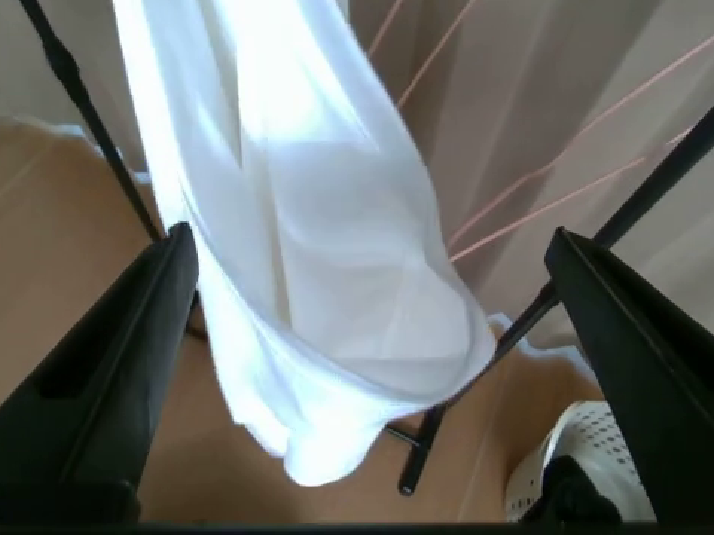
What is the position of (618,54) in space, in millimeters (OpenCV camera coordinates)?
(322, -264, 601)

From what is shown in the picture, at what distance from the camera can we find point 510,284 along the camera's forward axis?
3.987 feet

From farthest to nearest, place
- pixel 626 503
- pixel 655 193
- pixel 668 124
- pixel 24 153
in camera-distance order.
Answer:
pixel 24 153 → pixel 626 503 → pixel 668 124 → pixel 655 193

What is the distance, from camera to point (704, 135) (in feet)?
1.135

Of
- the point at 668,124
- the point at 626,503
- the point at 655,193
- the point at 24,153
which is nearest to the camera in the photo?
the point at 655,193

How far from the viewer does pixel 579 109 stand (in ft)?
2.285

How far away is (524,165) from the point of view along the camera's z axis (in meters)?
0.849

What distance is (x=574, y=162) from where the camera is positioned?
2.607 ft

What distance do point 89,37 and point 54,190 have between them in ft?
2.085

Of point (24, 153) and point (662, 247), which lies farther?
point (24, 153)

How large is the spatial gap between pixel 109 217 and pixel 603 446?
143.4 cm

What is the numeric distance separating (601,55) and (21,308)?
1.396 meters

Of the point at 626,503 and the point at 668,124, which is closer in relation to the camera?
the point at 668,124

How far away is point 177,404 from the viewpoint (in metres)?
1.174

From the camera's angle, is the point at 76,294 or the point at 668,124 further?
the point at 76,294

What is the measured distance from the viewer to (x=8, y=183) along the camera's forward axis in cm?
140.5

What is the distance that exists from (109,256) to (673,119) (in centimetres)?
131.4

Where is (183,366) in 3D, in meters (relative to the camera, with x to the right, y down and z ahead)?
(-0.449, 0.256, 1.229)

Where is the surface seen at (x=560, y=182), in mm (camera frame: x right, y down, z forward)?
(353, -149, 850)

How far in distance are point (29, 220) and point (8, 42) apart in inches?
19.45

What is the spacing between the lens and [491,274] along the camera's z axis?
1219 mm

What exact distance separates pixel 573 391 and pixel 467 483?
37.2 centimetres

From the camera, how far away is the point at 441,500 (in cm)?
111.2
